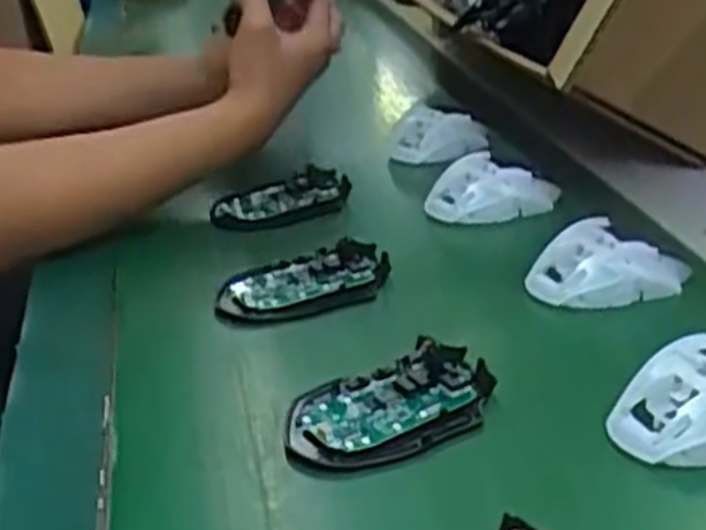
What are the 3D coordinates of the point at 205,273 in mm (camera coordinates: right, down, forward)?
(-119, 7, 783)

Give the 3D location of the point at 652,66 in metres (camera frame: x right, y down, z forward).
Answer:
(0.255, -0.169, 0.809)

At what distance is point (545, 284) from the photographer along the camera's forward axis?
625mm

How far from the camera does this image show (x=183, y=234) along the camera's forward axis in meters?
0.75

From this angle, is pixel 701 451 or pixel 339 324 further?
pixel 339 324

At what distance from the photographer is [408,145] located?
87.9 centimetres

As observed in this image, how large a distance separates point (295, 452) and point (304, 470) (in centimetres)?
1.2

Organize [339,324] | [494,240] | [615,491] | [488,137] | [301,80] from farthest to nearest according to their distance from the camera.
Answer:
[488,137] > [301,80] > [494,240] > [339,324] > [615,491]

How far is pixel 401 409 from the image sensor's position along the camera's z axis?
49.9cm

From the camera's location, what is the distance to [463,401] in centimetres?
50.9

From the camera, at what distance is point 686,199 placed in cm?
77.0

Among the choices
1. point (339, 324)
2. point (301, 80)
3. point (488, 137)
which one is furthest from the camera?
point (488, 137)

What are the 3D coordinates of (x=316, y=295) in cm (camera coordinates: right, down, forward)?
(-2.3, 1.9, 62.2)

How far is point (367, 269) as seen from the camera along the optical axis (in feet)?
2.12

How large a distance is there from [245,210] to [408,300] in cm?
22.2

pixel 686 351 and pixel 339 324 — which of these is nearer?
pixel 686 351

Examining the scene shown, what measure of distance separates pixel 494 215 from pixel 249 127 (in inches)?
9.15

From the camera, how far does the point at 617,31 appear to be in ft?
2.43

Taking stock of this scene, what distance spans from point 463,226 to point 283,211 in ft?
0.48

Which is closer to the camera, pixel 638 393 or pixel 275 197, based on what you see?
pixel 638 393

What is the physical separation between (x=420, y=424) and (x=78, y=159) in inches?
15.45

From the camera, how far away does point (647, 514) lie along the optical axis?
1.423ft

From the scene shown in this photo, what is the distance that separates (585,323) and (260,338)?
20.5 centimetres
